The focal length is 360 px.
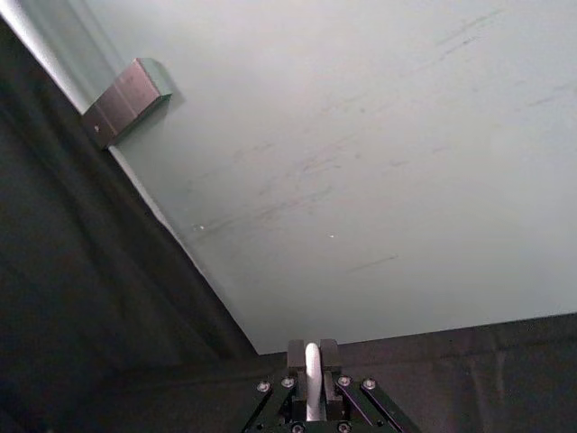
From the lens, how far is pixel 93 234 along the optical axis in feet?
2.826

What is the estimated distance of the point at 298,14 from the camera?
600 mm

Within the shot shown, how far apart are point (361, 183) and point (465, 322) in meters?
0.370

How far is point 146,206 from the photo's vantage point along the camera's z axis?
0.920 m

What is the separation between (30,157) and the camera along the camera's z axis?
0.804 metres

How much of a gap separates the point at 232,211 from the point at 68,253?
1.304ft

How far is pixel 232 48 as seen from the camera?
2.195 ft

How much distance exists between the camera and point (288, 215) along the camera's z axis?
0.790m

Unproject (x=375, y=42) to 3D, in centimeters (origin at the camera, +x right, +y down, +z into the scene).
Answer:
(14.3, -28.3, 57.4)

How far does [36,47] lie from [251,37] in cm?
54.8

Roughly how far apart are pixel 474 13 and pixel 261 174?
0.466 m

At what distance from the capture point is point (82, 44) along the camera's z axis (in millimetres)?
791

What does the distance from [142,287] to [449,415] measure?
78.8cm

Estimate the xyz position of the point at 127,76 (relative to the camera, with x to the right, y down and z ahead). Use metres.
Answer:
(-0.337, -0.296, 0.740)

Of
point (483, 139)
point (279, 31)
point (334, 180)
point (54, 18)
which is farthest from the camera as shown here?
point (54, 18)

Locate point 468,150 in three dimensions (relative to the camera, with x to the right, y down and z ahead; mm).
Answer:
(302, -112, 590)

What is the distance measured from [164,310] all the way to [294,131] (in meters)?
0.589

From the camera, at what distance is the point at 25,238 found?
781 mm

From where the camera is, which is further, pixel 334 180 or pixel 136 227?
pixel 136 227

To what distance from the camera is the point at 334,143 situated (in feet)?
2.220

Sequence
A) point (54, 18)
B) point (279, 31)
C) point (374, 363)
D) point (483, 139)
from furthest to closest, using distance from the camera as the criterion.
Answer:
point (54, 18) → point (279, 31) → point (483, 139) → point (374, 363)

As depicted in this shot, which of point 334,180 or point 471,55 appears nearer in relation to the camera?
point 471,55
